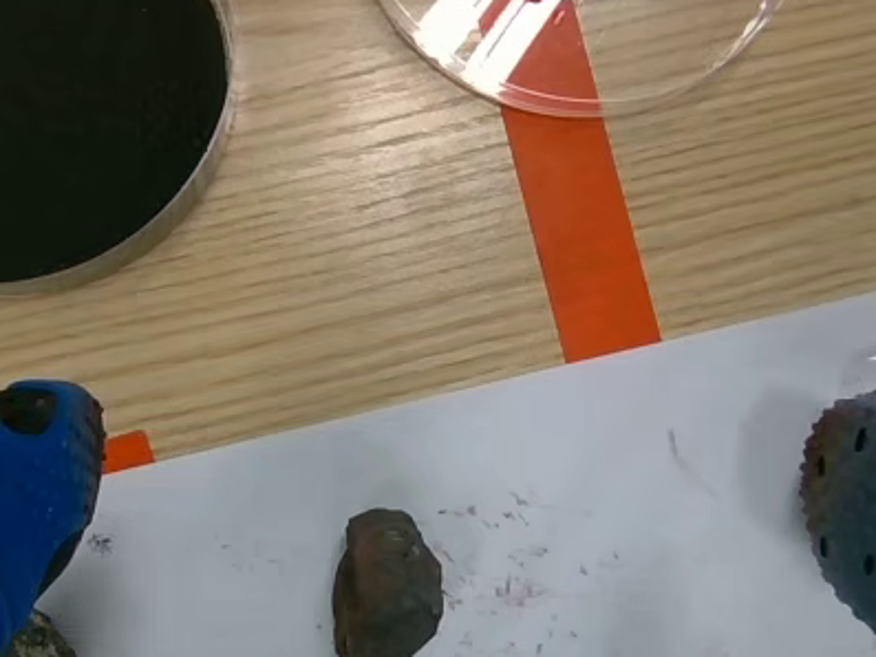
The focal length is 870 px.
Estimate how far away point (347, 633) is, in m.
0.150
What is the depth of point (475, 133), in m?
0.171
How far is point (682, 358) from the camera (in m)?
0.170
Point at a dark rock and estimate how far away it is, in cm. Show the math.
Location: (389, 574)
Edge pixels: (334, 595), (442, 595)
Size in pixels = 442 - 334 = 108 px
Real size ~ 1.9 cm
Depth = focal length * real size / size in pixels = 870 * 1.9 / 108 = 15.3 cm
